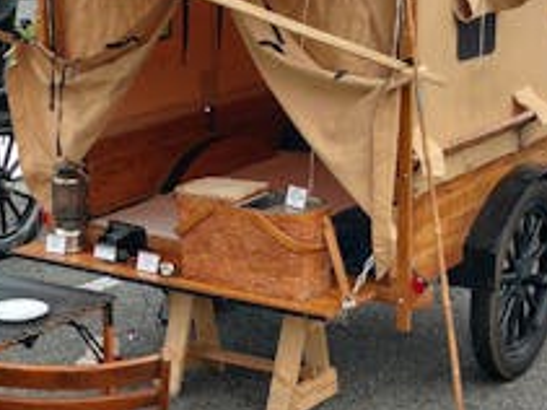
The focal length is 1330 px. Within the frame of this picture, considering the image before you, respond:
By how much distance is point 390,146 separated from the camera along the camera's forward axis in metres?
4.99

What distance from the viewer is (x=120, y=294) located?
7086 mm

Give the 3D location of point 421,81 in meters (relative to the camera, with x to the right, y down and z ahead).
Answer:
(0.53, -0.45, 4.96)

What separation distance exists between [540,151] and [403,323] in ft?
5.59

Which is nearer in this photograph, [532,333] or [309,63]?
[309,63]

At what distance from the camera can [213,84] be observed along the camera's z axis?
6683mm

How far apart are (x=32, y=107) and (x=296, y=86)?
1.39m

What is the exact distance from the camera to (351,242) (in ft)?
19.7

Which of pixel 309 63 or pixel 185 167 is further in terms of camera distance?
pixel 185 167

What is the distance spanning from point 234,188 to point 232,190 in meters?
0.05

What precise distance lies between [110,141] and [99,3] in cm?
67

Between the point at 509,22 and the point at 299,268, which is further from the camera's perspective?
the point at 509,22

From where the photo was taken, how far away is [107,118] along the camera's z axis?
18.8 feet

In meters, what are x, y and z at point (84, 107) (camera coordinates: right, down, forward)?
(-0.82, -0.42, 5.71)

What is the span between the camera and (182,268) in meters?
5.42

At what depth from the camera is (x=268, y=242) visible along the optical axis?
512 cm

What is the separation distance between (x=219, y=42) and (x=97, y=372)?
3.38m

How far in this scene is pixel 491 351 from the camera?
18.8ft

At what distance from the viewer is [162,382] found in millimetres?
3598

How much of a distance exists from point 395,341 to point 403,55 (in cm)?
187

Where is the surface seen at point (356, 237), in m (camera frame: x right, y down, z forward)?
(0.36, 0.15, 6.04)
